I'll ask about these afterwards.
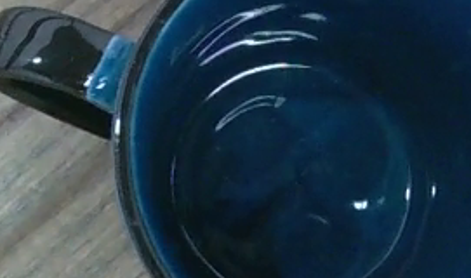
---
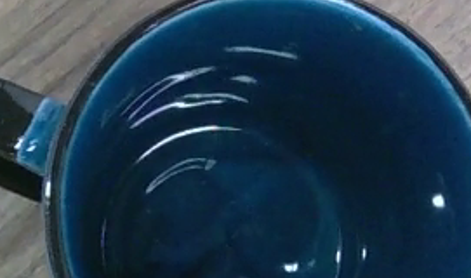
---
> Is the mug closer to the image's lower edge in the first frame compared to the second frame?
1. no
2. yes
1
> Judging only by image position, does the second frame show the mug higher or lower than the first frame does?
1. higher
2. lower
2
